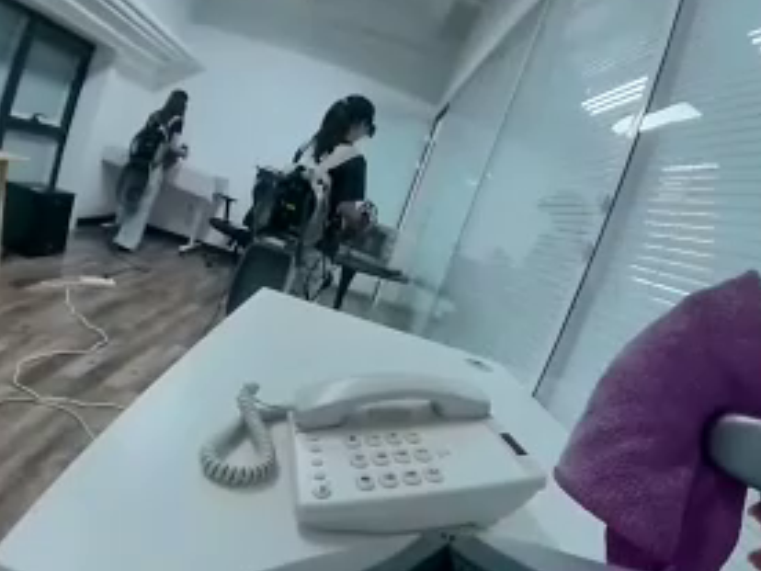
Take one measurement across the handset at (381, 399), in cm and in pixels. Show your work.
Actual size ≈ 19.5 cm
Opposite edges: (292, 405), (482, 393)
Size in pixels = √((482 - 292)² + (405 - 393)²) = 190 px
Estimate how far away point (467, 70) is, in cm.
331.1
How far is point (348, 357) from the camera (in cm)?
67.4
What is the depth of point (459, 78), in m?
3.563
